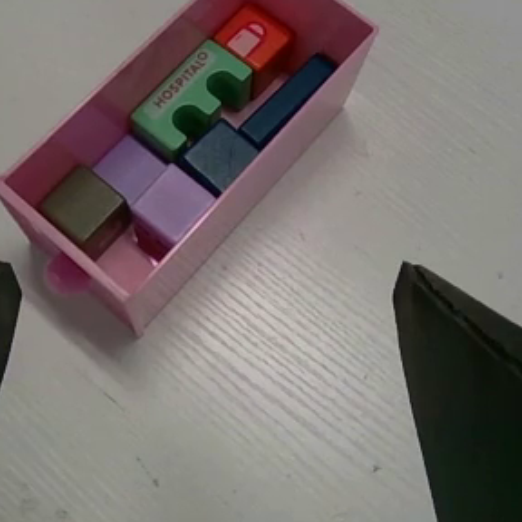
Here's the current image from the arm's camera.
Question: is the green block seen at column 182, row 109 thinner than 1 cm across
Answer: No

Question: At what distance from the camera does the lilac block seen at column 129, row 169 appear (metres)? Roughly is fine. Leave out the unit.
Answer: 0.34

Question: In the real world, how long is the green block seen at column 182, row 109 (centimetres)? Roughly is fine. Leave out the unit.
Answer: 6

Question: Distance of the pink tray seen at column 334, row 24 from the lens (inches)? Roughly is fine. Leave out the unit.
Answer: 13

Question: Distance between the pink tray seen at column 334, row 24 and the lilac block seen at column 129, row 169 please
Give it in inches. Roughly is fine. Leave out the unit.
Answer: 5

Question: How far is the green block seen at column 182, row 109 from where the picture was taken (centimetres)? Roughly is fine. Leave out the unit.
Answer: 34

